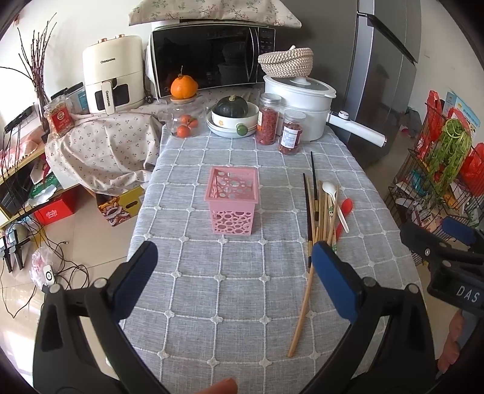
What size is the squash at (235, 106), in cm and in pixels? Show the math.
Physical size ≈ 10.2 cm
Edges: (214, 105), (248, 107)
Size in the image = √((248 − 214)² + (107 − 105)²) = 34 px
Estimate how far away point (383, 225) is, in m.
0.323
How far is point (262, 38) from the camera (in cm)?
50.6
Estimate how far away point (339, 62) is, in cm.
49.4
